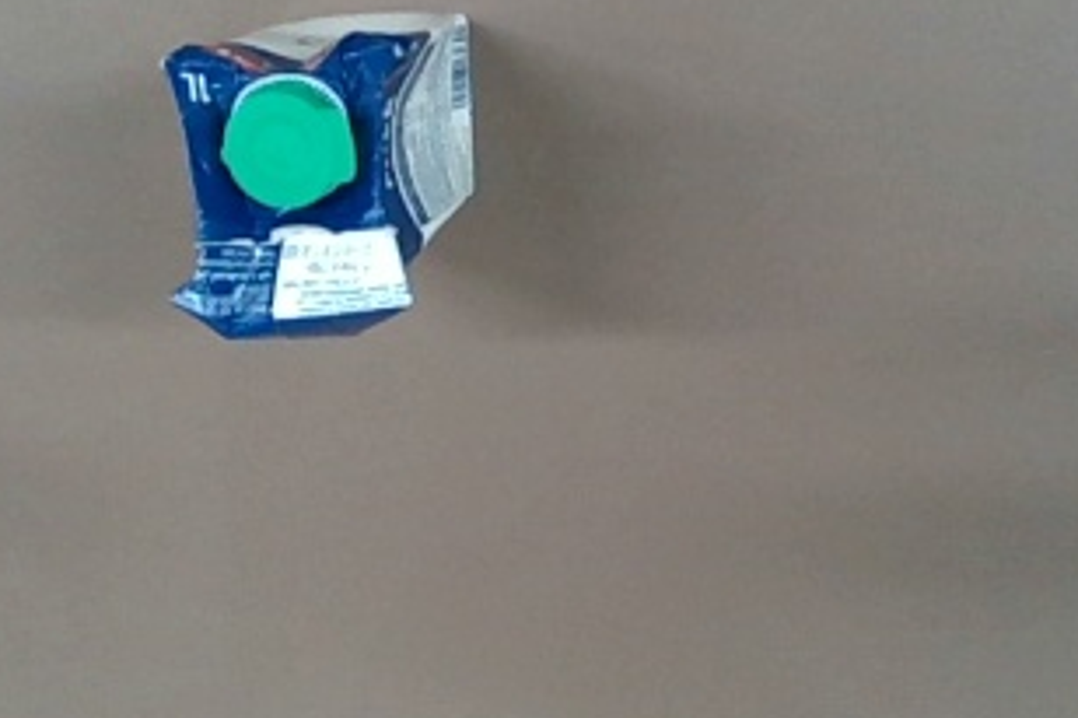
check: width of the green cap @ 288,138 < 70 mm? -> Yes.
